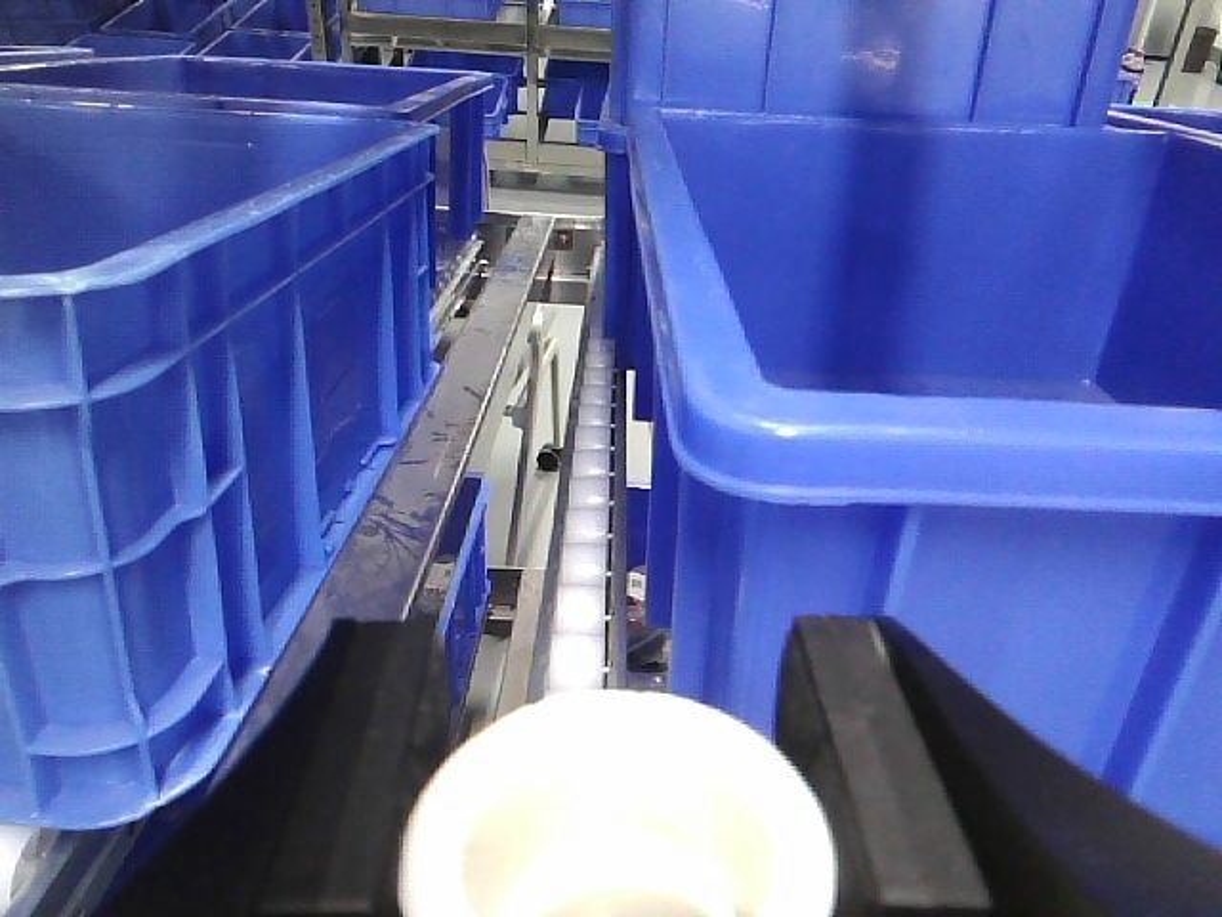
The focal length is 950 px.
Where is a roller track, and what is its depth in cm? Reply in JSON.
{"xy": [590, 497], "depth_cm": 49.4}
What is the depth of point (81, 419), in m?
0.224
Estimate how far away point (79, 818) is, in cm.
26.0
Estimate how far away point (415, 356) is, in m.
0.545
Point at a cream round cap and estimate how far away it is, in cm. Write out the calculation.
Location: (623, 814)
Opposite edges: (417, 803), (820, 803)
Size in pixels = 820 - 417 = 403 px
Real size ~ 3.5 cm
Distance from the camera = focal length * real size / size in pixels = 950 * 3.5 / 403 = 8.3 cm
